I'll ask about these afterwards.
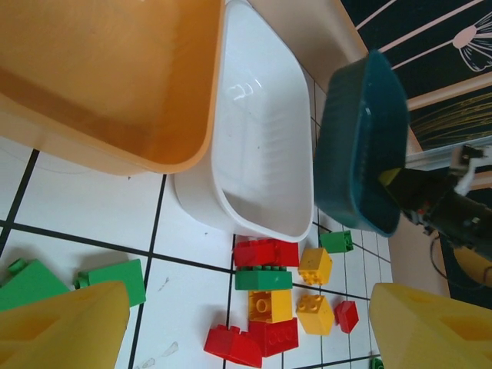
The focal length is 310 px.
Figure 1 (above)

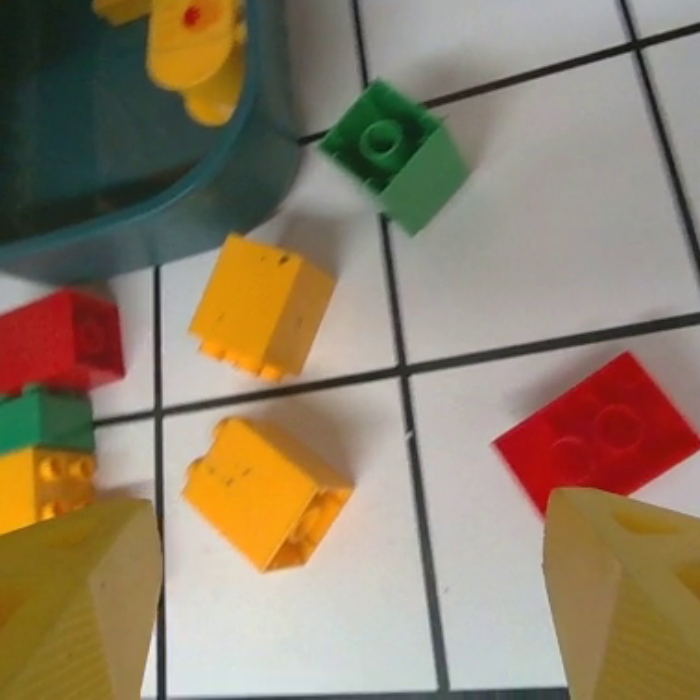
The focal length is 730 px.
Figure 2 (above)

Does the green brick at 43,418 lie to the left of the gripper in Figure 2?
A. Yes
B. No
A. Yes
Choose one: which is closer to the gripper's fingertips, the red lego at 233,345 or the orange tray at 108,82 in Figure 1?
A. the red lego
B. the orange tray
A. the red lego
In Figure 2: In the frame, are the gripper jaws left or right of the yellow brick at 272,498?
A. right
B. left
A. right
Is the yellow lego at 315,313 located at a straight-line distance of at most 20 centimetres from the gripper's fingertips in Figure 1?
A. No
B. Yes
A. No
